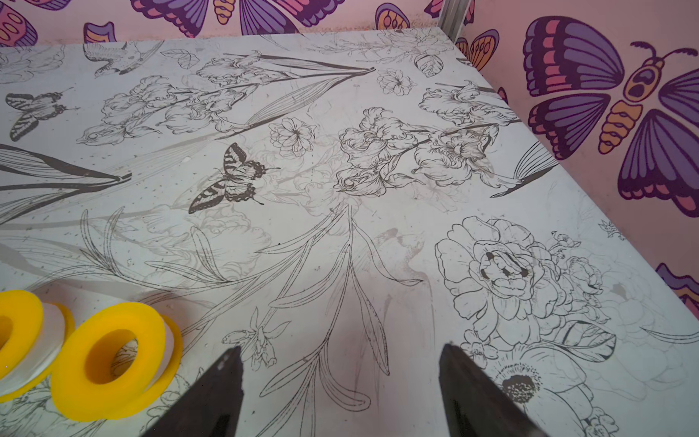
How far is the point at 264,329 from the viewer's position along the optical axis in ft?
0.605

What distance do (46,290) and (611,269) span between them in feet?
1.497

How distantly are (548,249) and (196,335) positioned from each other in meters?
0.297

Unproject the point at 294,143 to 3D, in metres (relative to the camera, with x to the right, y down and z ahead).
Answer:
(-0.062, -0.078, 0.288)

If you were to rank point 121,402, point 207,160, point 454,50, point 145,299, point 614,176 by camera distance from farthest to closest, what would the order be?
point 454,50 → point 614,176 → point 207,160 → point 145,299 → point 121,402

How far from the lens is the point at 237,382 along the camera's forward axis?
0.092 m

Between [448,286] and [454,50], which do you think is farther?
[454,50]

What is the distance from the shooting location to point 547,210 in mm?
263

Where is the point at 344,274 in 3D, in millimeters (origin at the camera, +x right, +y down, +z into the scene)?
(-5, 42, 211)

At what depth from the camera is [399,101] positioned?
1.131 ft

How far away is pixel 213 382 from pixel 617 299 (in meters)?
0.295

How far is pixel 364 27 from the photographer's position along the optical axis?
0.483m

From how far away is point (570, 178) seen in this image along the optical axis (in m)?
0.289

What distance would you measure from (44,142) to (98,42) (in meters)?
0.244

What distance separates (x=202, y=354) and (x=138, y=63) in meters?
0.395

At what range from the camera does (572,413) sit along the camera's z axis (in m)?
0.173

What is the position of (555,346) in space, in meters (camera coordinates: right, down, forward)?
(0.150, 0.087, 0.195)

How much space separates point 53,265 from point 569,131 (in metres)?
0.555

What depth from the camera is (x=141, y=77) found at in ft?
1.100

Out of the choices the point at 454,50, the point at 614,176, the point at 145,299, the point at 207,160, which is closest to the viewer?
the point at 145,299

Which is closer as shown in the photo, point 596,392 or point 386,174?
point 596,392

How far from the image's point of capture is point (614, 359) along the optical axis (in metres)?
0.193
